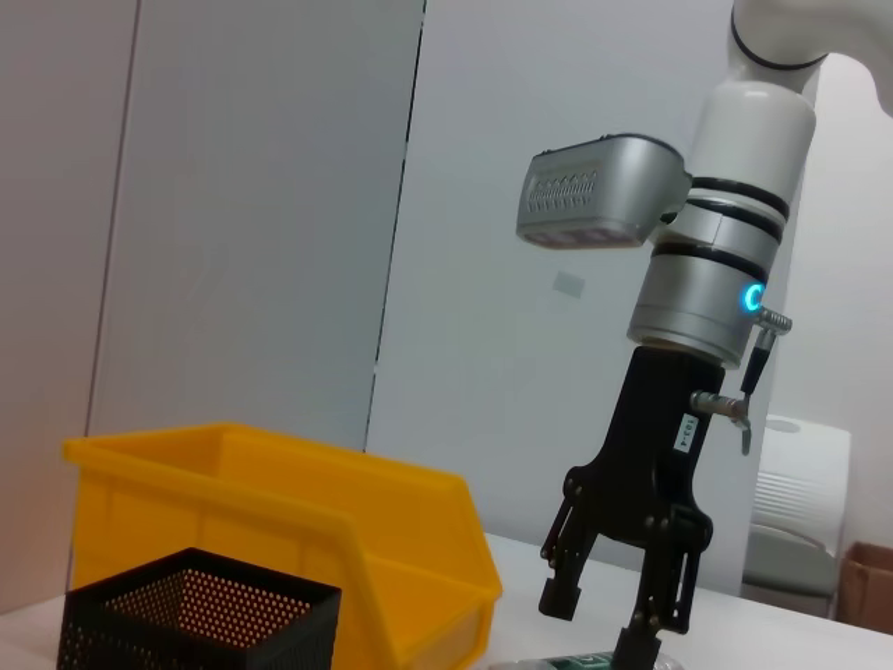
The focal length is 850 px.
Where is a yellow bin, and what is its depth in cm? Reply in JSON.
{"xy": [380, 529], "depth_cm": 52.9}
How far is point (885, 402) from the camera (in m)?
2.396
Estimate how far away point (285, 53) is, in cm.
69.9
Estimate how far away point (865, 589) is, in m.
2.129
